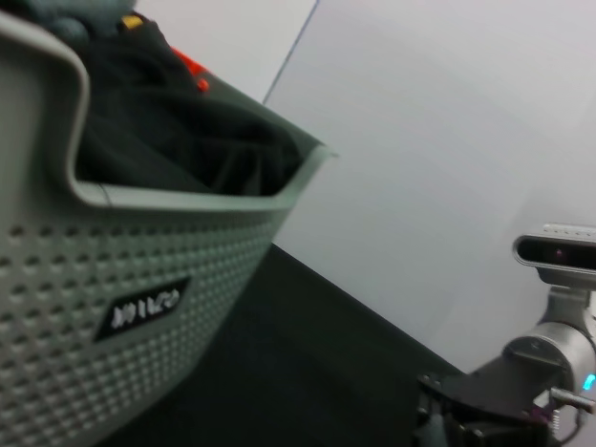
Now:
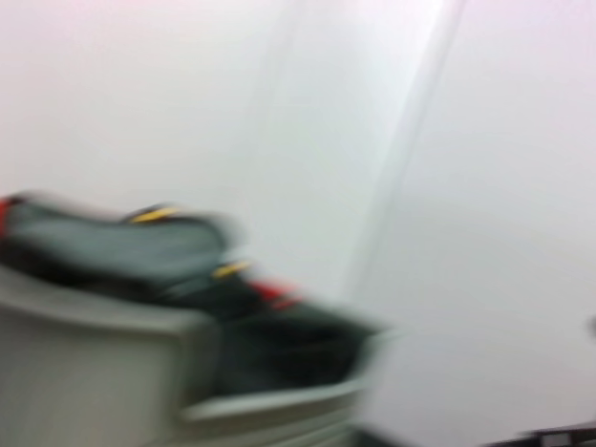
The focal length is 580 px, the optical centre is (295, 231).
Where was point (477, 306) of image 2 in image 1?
[403, 137]
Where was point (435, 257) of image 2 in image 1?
[375, 74]
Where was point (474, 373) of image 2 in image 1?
[380, 204]
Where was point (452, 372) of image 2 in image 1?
[358, 199]
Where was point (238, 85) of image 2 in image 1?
out of view
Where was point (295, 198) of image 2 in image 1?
out of view
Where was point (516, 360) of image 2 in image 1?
[425, 199]
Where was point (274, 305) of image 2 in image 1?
[195, 82]
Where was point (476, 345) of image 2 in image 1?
[390, 176]
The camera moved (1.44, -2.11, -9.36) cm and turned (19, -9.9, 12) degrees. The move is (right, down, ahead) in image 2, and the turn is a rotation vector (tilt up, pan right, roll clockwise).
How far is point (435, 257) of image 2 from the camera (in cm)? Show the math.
In image 1: (375, 74)
Lens distortion: small
Without the rotation = (375, 74) rotated by (-19, 9.9, -12) degrees = (461, 243)
Disparity in x = 461 - 435 = 26 px
Pixels from centre = 461 - 295 = 166 px
Depth = (focal length * move right - pixels from centre * move ahead) / disparity = (580 * 1.44 - 166 * (-9.36)) / 26 = (835.2 - (-1553.76)) / 26 = 2388.96 / 26 = 91.9 cm
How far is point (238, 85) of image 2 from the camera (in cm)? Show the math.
In image 1: out of view, so can't triangulate
Depth by eye: about 59.9 cm
